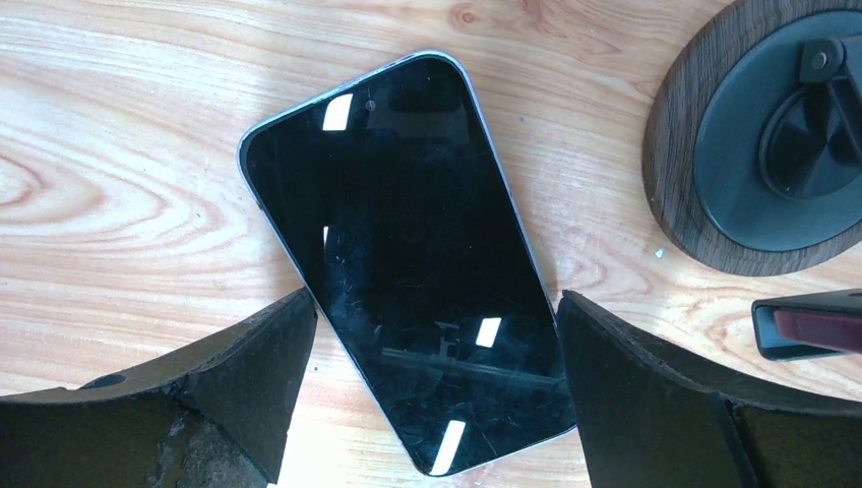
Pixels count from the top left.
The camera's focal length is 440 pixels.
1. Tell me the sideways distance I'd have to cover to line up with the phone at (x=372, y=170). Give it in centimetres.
2 centimetres left.
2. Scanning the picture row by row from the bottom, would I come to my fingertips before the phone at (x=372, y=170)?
Yes.
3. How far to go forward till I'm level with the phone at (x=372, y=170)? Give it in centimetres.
Approximately 2 centimetres.
